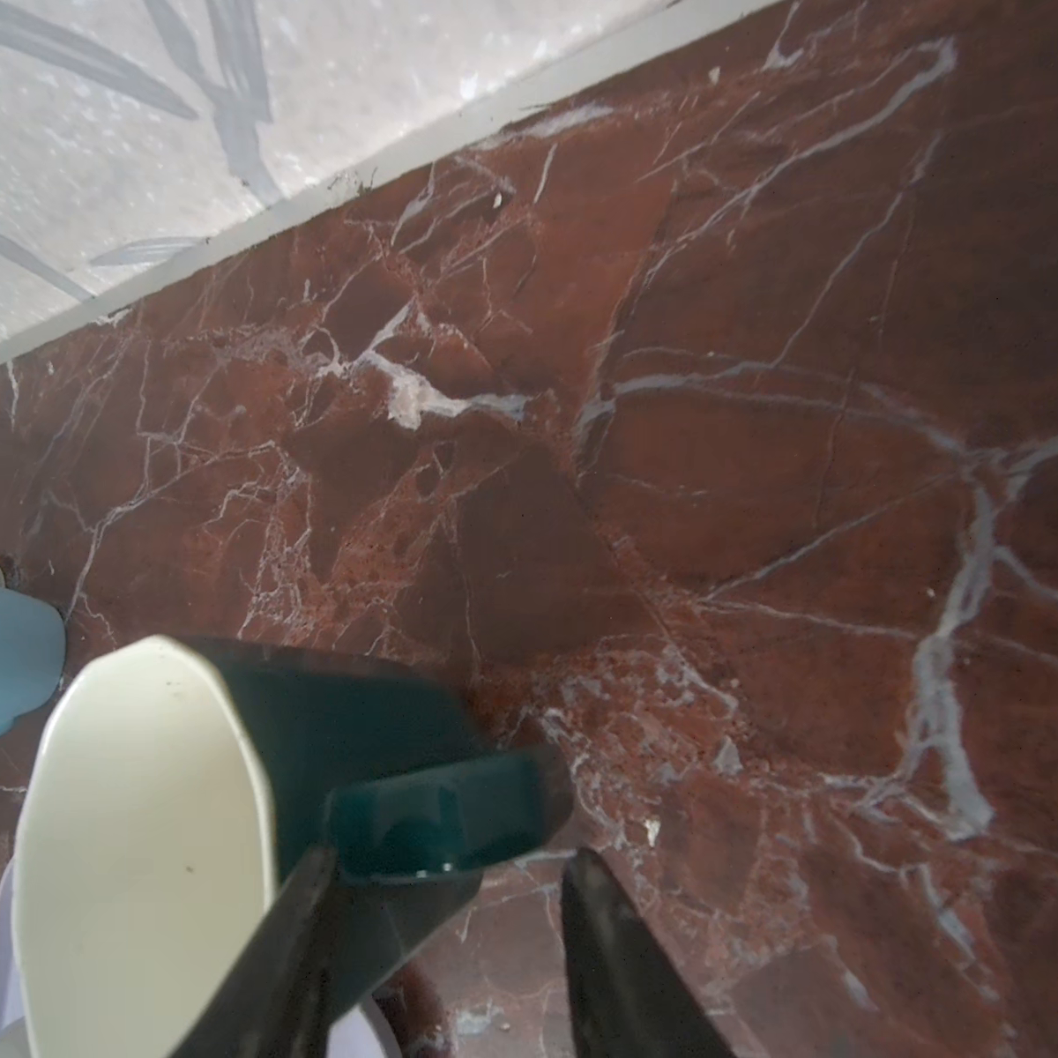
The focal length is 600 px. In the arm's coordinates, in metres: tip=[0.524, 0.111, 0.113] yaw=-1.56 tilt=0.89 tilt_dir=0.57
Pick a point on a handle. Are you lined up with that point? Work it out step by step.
Handle: at (456, 817)
Spot straight below the gripper: (439, 872)
Error right in the picture ≈ 0.003 m
Error up in the picture ≈ 0.008 m
Picture right, in the arm's axes = (cos(yaw), sin(yaw)) = (cos(-1.56), sin(-1.56)) = (0.011, -1.000)
Picture up, in the arm's axes = (-sin(yaw), cos(yaw)) = (1.000, 0.011)
Move = error right × picture right + error up × picture up = 0.003 × (0.011, -1.000) + 0.008 × (1.000, 0.011) = (0.008, -0.003) m
Goal = tip + move = (0.524, 0.111) + (0.008, -0.003) = (0.532, 0.108) m
Length of the move = √(0.008² + (-0.003)²) = 0.009 m
Lined up (within 0.02 m)? 0.009 < 0.02, so yes
